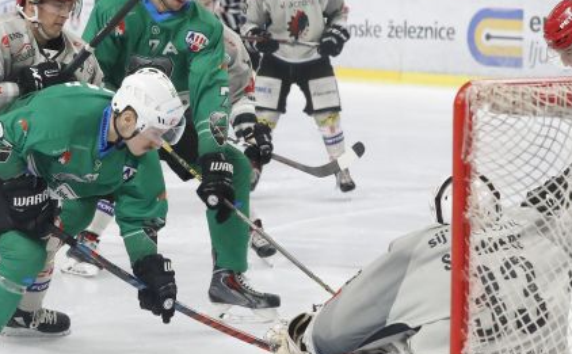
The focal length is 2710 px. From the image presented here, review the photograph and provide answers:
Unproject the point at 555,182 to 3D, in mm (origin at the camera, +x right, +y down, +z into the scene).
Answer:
(507, 10, 5103)

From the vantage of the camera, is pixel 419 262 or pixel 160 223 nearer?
pixel 419 262

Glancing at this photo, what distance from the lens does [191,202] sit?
1164 centimetres

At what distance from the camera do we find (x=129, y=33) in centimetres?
850

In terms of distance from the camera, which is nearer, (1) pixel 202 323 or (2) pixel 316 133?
(1) pixel 202 323

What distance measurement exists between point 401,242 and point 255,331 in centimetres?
227

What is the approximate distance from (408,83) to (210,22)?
10835mm

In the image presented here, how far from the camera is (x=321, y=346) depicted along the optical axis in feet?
19.1

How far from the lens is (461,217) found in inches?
182

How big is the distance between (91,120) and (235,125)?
3404mm

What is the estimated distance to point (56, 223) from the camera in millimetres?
6688

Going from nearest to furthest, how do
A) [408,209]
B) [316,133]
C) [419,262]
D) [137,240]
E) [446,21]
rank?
[419,262], [137,240], [408,209], [316,133], [446,21]

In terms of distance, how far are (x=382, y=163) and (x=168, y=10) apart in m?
5.02

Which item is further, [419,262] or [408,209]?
[408,209]

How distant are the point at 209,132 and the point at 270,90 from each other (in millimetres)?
4697

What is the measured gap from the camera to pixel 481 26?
1849cm

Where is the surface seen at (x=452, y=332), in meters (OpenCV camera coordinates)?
(0.29, 0.27, 4.68)

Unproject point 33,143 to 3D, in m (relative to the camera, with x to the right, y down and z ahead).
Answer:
(-0.58, -0.08, 6.22)

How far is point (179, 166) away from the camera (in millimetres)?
8748

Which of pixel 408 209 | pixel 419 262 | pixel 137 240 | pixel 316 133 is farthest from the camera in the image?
pixel 316 133

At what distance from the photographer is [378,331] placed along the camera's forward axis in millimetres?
5624

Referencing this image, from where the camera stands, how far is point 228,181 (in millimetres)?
7875

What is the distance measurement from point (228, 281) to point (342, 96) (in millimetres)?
9980
